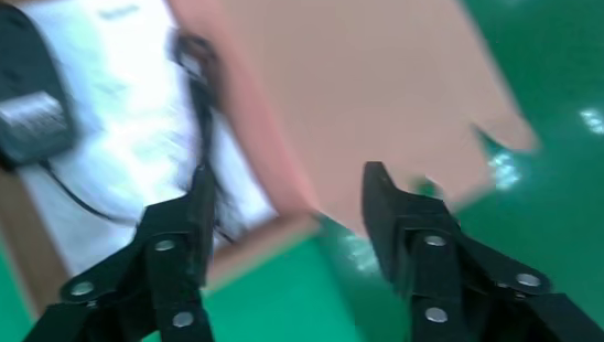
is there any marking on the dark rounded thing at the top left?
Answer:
yes, it has a pale grey label with blurry markings on it.
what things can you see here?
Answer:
an open cardboard box, a black object, a cable, something white and a green surface
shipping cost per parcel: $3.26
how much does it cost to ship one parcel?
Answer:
$3.26
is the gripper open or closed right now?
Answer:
it's open
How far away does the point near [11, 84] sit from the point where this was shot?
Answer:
27.7 centimetres.
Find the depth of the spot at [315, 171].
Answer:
33.3 centimetres.
